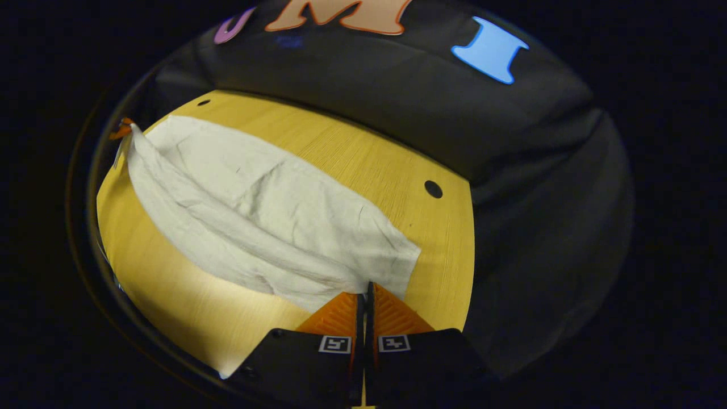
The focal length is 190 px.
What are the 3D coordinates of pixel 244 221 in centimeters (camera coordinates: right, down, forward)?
(-17.2, 2.1, 22.4)

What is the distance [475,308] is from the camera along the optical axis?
456mm

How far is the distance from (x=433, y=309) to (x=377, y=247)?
17.0 centimetres

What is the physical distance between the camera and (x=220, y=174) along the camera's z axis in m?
0.25

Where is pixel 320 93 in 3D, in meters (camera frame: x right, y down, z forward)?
(-0.119, -0.365, 0.404)

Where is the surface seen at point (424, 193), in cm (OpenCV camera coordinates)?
(14.6, -4.1, 41.9)

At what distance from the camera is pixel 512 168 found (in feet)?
1.35

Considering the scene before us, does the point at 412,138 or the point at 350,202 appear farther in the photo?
the point at 412,138

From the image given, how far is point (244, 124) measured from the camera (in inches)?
15.03

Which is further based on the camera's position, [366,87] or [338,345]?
[366,87]

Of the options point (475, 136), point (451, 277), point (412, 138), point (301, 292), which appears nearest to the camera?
point (301, 292)

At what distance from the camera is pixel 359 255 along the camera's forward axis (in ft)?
0.89

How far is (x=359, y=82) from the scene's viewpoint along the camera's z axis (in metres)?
0.35

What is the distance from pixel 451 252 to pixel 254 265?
0.36 metres

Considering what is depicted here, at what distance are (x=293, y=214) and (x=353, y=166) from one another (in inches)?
7.79

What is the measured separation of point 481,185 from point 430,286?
1.429 feet

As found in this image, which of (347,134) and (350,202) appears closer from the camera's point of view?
(350,202)

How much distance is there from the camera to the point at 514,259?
0.42 m

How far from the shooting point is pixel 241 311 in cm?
16.6

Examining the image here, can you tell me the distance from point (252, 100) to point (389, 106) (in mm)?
484

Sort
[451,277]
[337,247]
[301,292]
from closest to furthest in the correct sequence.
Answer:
[301,292] → [337,247] → [451,277]

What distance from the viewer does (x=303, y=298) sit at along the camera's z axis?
7.90 inches

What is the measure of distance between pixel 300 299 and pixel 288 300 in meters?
0.02
